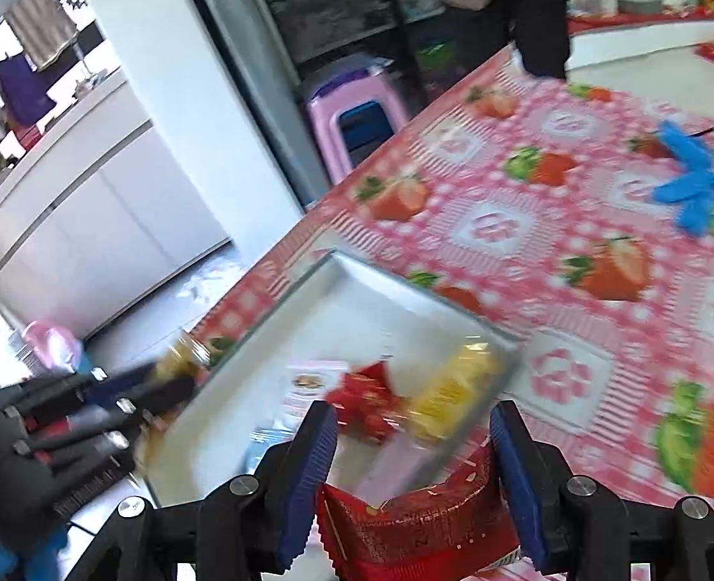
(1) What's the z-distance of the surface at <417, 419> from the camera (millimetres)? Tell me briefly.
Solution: In camera coordinates, the surface at <417, 419> has a depth of 239 millimetres.
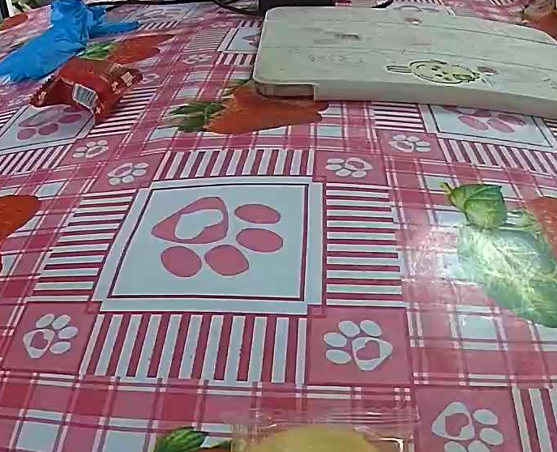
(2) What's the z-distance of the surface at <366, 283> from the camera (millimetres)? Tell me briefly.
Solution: In camera coordinates, the surface at <366, 283> has a depth of 160 millimetres.
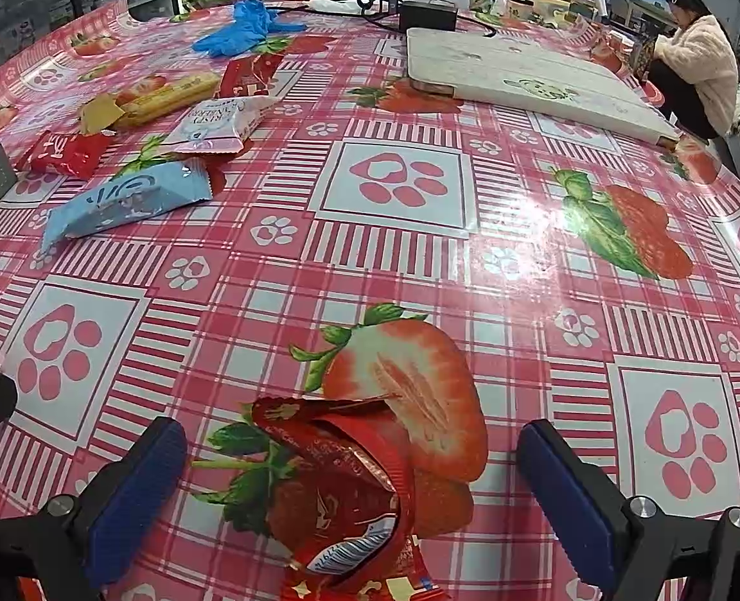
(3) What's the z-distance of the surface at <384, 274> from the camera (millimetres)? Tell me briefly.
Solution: In camera coordinates, the surface at <384, 274> has a depth of 152 millimetres.
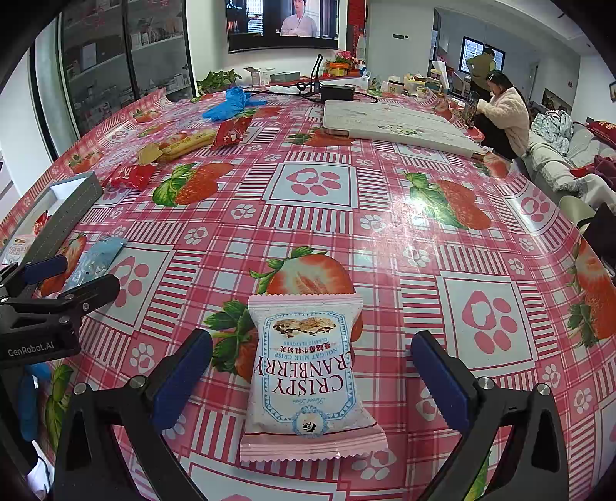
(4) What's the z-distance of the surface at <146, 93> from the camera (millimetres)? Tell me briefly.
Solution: In camera coordinates, the surface at <146, 93> has a depth of 1016 millimetres.
